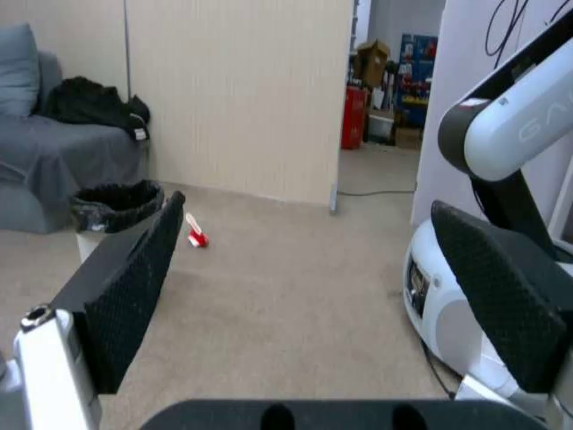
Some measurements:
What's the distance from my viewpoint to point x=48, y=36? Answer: 1.75 m
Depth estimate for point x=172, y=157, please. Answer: 1.85 m
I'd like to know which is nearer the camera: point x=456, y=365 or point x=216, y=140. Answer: point x=456, y=365
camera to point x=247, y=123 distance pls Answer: 1.75 m
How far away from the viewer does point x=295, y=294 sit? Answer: 0.99 m
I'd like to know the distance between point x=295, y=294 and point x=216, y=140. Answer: 1.07 m
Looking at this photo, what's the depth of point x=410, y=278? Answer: 0.92 m
